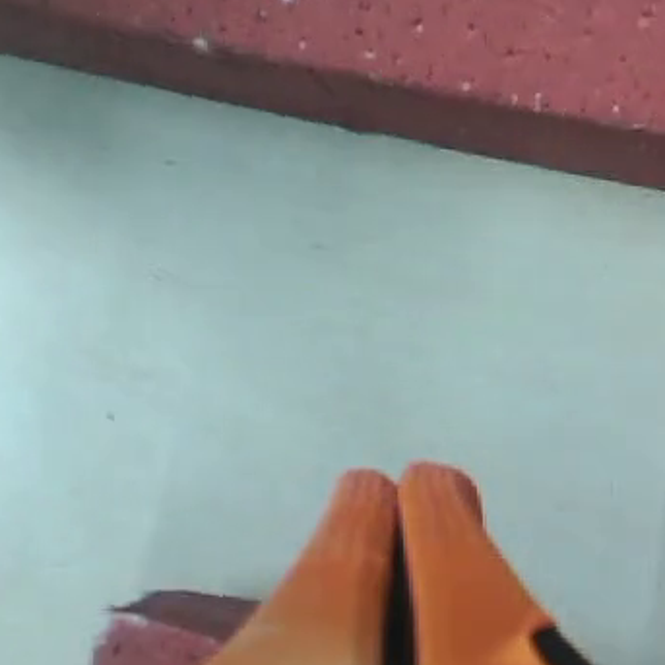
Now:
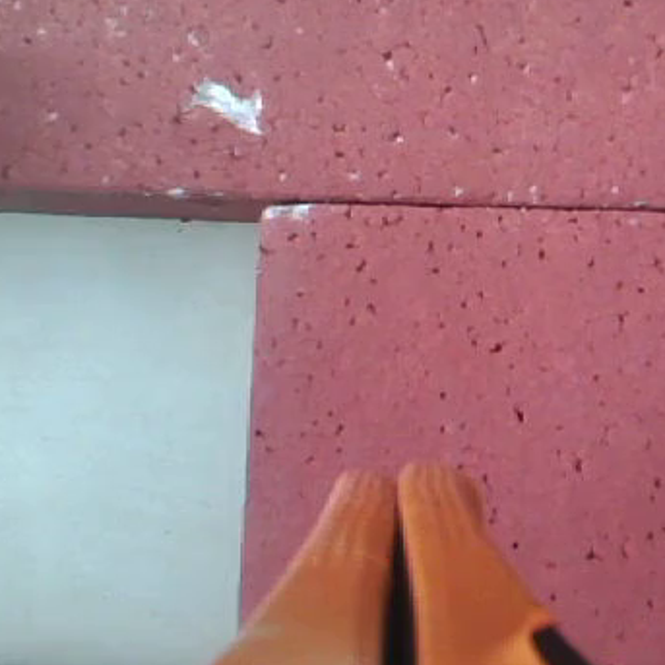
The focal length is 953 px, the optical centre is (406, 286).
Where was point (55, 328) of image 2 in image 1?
[467, 274]
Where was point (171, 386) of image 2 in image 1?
[585, 356]
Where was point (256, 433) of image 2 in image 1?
out of view
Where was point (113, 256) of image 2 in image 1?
[541, 211]
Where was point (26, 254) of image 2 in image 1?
[447, 194]
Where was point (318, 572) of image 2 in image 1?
on the gripper
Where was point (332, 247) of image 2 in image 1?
out of view
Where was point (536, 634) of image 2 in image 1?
on the gripper
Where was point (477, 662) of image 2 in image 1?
on the gripper
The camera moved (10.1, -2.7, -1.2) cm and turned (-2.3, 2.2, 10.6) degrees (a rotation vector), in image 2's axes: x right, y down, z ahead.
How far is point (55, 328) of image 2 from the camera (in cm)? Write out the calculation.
In image 1: (467, 274)
Lens distortion: small
With the camera's turn undone = (467, 274) rotated by (2.3, -2.2, -10.6) degrees = (424, 228)
Shift in x = 424 - 55 = 369 px
Pixels from centre = 424 - 406 = 18 px
Depth = (focal length * move right - pixels from centre * move ahead) / shift = (953 * 10.1 - 18 * (-1.2)) / 369 = (9625.3 - (-21.6)) / 369 = 9646.9 / 369 = 26.1 cm
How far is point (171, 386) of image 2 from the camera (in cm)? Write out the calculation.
In image 1: (585, 356)
Lens distortion: small
With the camera's turn undone = (585, 356) rotated by (2.3, -2.2, -10.6) degrees = (554, 287)
Shift in x = 554 - 171 = 383 px
Pixels from centre = 554 - 406 = 148 px
Depth = (focal length * move right - pixels from centre * move ahead) / shift = (953 * 10.1 - 148 * (-1.2)) / 383 = (9625.3 - (-177.6)) / 383 = 9802.9 / 383 = 25.6 cm
